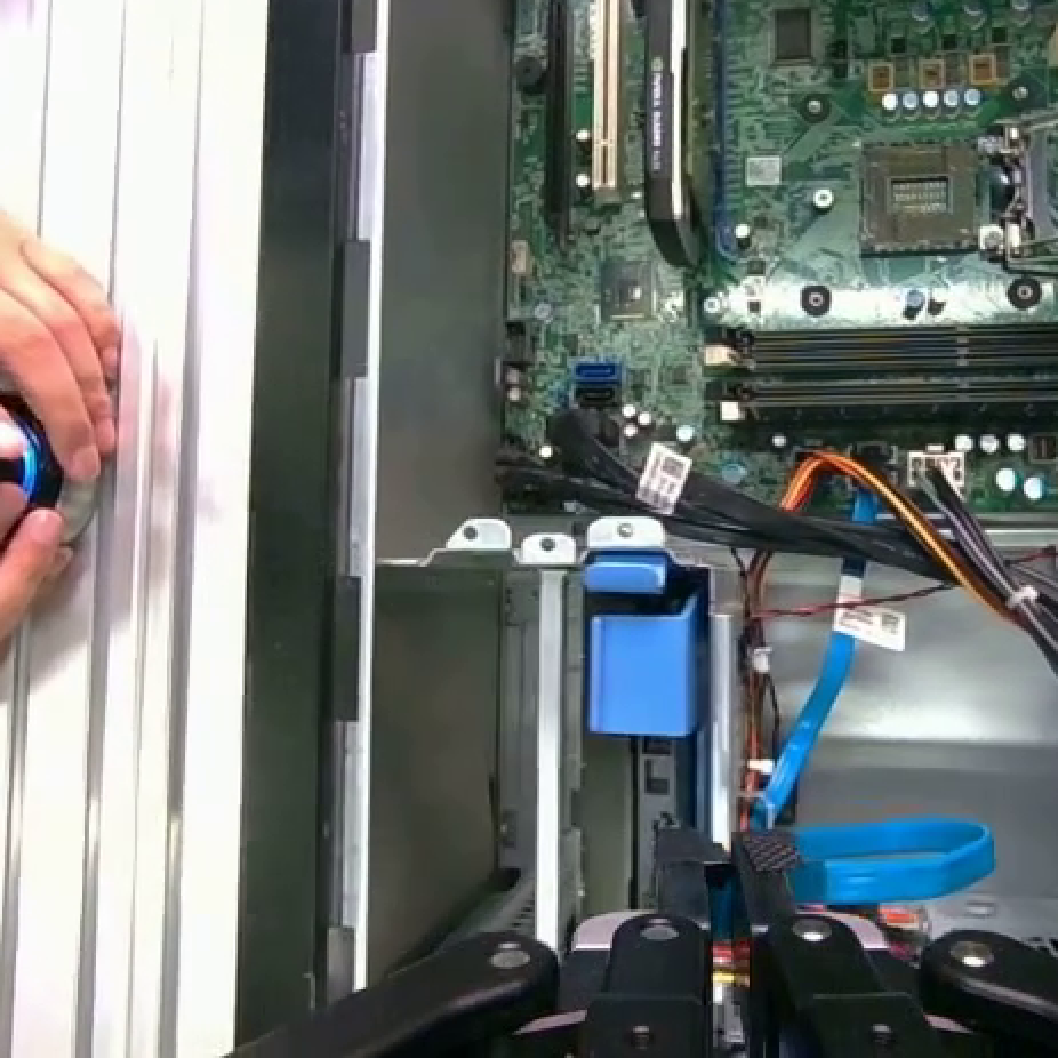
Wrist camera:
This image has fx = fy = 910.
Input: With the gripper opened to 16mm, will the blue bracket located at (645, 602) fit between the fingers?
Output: No.
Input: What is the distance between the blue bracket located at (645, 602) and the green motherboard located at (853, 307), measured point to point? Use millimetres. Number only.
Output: 180
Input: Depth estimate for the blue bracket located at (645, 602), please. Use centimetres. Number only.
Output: 21
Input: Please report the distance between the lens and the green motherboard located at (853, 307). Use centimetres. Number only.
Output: 34
